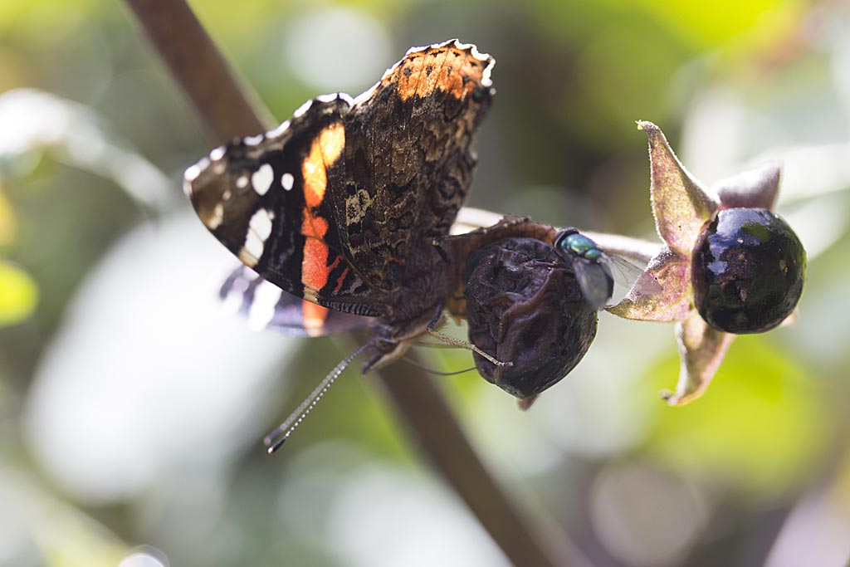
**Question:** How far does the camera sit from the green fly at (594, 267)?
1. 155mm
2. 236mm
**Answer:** 1.

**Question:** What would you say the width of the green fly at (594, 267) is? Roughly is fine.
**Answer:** 5mm

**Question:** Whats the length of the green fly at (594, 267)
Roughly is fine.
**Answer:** 13mm

